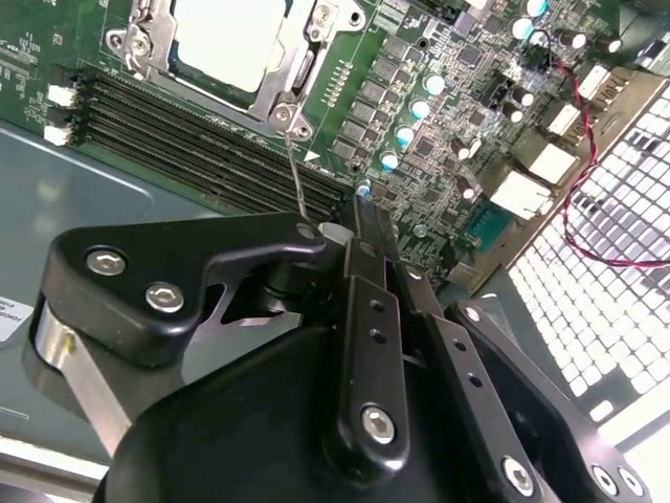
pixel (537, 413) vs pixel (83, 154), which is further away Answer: pixel (83, 154)
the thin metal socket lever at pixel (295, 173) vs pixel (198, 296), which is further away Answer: thin metal socket lever at pixel (295, 173)
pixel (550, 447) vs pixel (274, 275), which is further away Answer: pixel (274, 275)
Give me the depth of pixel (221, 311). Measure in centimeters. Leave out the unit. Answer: 9.7
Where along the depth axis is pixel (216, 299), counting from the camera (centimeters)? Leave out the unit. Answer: 9.4
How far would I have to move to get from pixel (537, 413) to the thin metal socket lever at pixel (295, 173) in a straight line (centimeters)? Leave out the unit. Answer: 16.0
